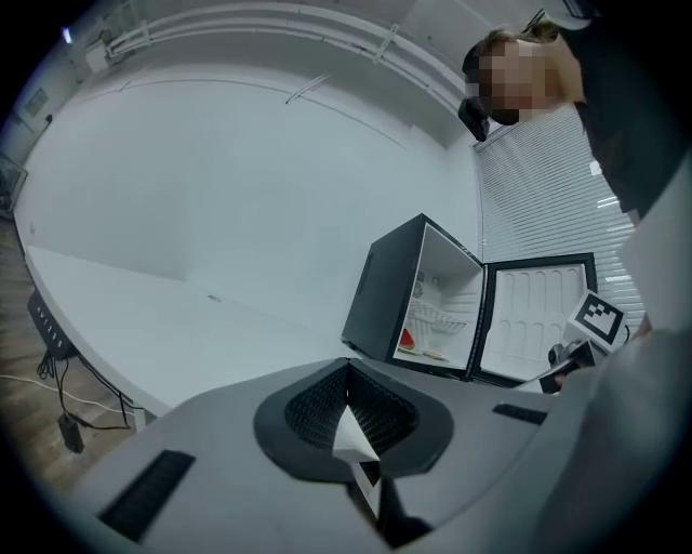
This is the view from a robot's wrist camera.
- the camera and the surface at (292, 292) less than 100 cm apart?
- yes
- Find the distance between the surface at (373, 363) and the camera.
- The surface at (373, 363) sits about 9.9 cm away.
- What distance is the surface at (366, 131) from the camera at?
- Estimated at 92.1 cm.
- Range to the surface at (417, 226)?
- Depth: 47.3 cm.
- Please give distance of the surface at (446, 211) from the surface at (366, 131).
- It's about 81.0 cm.
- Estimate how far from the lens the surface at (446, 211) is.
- 102.4 cm from the camera.
